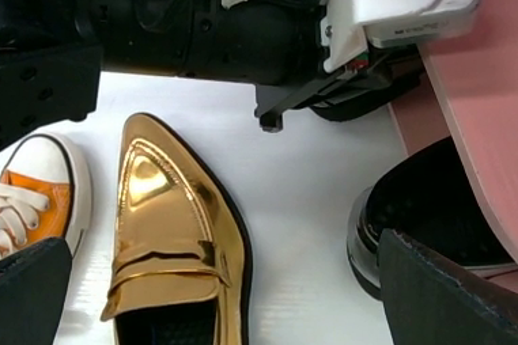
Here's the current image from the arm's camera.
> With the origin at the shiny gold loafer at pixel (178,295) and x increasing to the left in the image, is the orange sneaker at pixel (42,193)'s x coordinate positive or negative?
positive
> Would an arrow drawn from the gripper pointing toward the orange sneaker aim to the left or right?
left
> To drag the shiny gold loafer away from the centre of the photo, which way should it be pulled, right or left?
left
